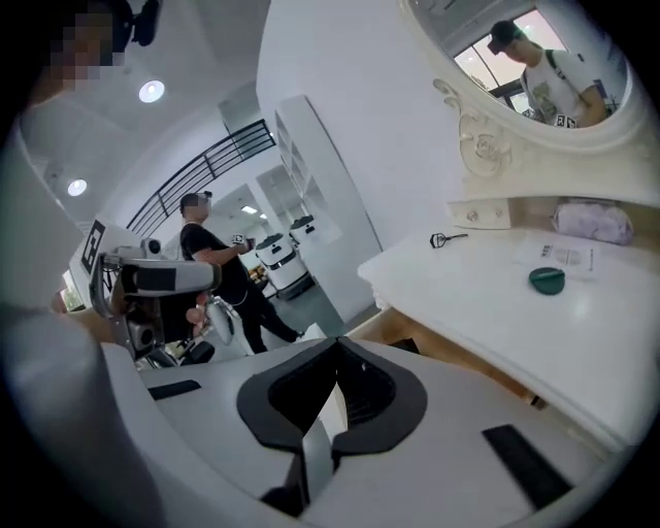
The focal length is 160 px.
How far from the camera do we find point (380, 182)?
81.6 cm

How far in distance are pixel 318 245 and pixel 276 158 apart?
252.0 centimetres

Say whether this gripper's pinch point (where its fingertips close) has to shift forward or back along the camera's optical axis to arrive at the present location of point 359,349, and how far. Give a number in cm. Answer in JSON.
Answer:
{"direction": "back", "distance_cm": 2.0}

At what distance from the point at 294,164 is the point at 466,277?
5.345 ft

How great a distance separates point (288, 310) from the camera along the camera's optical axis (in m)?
2.106

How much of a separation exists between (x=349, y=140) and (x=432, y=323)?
1.045 metres

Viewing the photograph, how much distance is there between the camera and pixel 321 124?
93.7cm

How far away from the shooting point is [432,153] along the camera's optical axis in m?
0.425

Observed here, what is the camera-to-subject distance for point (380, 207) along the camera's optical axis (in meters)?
0.968

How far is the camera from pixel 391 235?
1.030m

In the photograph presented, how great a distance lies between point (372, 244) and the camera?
1.261 metres

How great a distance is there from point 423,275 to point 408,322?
0.463ft

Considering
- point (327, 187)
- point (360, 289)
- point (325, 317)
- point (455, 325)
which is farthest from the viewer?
point (325, 317)

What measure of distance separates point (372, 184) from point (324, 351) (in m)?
0.994

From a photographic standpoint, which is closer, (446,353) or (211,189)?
(446,353)

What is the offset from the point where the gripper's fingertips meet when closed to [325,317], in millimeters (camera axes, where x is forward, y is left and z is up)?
(1530, 98, -554)

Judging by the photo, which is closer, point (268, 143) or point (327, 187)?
point (327, 187)

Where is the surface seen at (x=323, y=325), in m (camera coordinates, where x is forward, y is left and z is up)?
(1.538, 0.121, -0.662)

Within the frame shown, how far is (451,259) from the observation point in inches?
11.16

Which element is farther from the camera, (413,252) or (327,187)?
(327,187)

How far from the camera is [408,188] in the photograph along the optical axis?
0.644 meters

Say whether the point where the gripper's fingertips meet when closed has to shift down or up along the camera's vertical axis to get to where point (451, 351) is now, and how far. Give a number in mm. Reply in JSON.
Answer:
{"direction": "down", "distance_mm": 126}

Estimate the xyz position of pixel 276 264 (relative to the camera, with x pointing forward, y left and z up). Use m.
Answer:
(2.164, 0.838, -0.046)

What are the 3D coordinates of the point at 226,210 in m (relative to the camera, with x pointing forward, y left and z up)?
(3.062, 2.493, 1.159)

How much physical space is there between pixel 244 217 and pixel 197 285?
4454 millimetres

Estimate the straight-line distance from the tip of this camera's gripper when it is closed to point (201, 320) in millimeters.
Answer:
138

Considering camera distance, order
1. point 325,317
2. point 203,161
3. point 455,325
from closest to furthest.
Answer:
point 455,325 < point 325,317 < point 203,161
